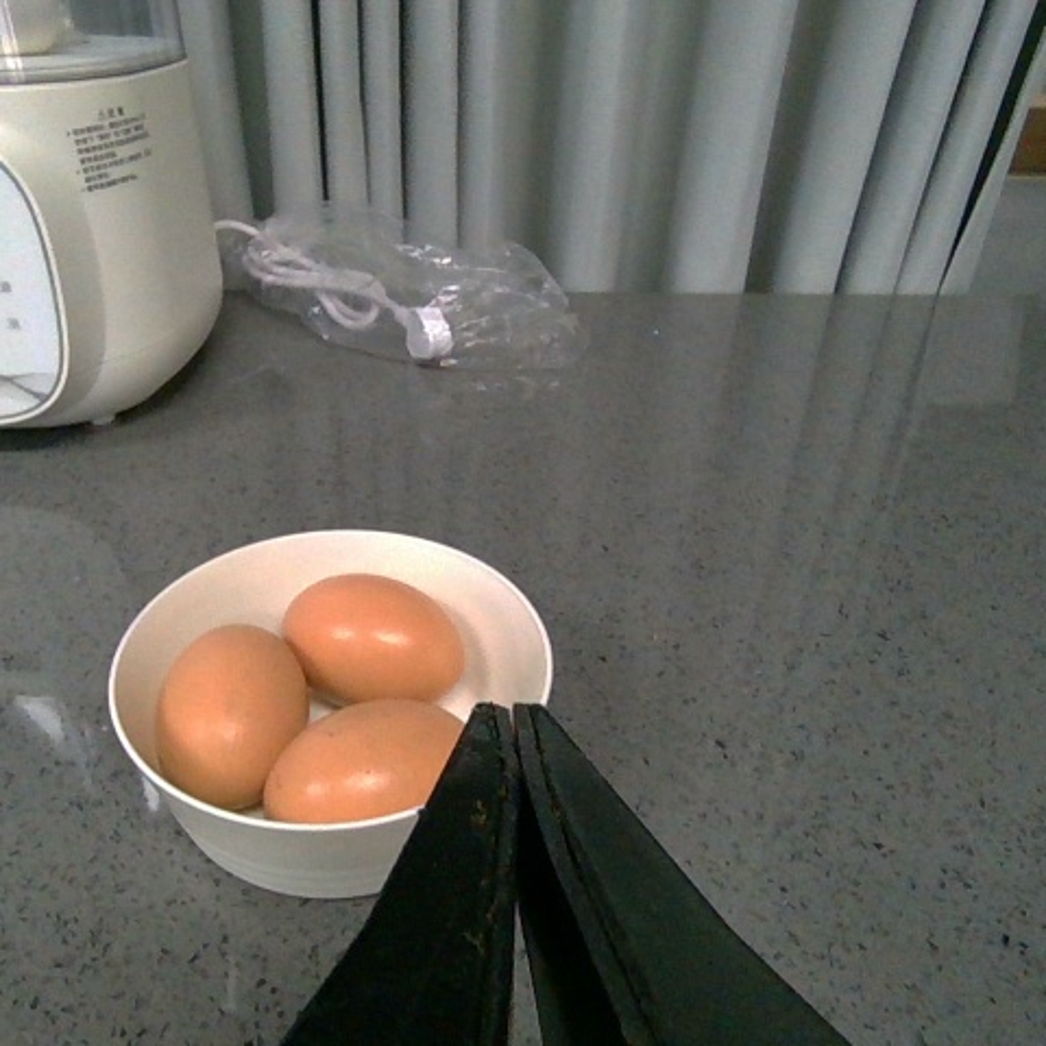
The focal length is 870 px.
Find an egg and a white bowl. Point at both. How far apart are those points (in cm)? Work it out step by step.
Egg: at (369, 637), depth: about 25.2 cm
White bowl: at (245, 587), depth: about 26.8 cm
Gap across the image: about 4.2 cm
Depth gap = 26.8 - 25.2 = 1.6 cm
Distance = sqrt(gap across the image^2 + depth gap^2) = sqrt(4.2^2 + 1.6^2) = 4.5 cm
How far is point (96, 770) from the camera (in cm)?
25.9
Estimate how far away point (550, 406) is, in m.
0.483
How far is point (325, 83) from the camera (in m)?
0.594
